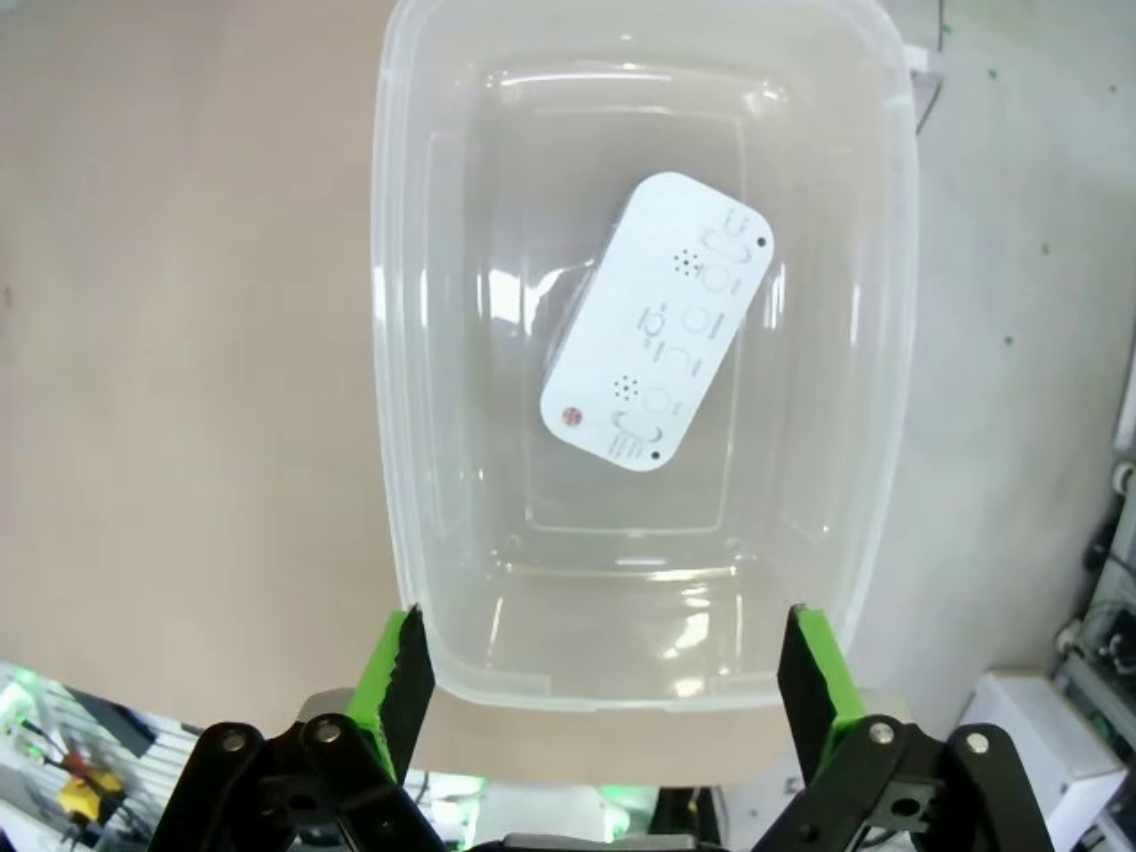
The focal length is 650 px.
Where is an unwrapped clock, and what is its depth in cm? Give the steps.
Location: (661, 318)
Edges: (592, 453), (718, 193)
Size in pixels = √((718 - 592)² + (453 - 193)²) = 289 px
True size ≈ 13.5 cm
Distance from the camera = focal length · true size / size in pixels = 650 · 13.5 / 289 = 30.4 cm
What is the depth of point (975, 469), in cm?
118.2
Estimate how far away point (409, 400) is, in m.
0.260
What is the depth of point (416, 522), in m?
0.272
